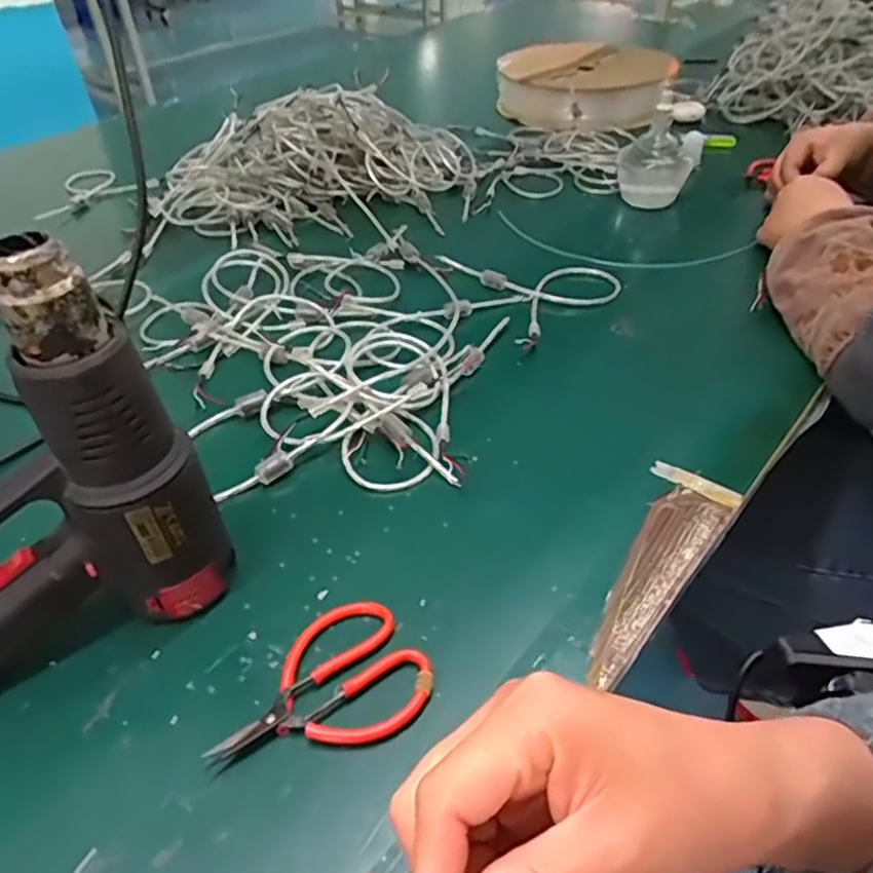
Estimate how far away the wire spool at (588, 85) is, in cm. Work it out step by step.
Opposite edges: (495, 73), (677, 73)
True size: about 30.0 cm
Apparent size = 677 - 495 = 182 px
Focal length: about 660 px
Distance = focal length * true size / apparent size = 660 * 30.0 / 182 = 108.8 cm
